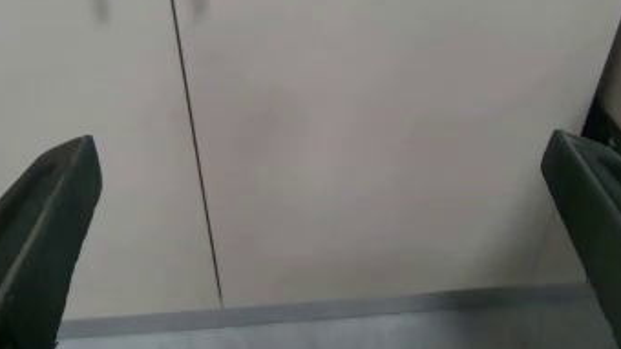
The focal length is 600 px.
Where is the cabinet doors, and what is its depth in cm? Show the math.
Pixel: (336, 63)
Edges: (189, 75), (598, 75)
Size in the image = 598 - 189 = 409 px
Physical size ≈ 38.6 cm
Distance from the camera = focal length · physical size / size in the image = 600 · 38.6 / 409 = 56.6 cm
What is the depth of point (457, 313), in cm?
84.9
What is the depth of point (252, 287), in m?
0.71
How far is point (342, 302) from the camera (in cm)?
82.6
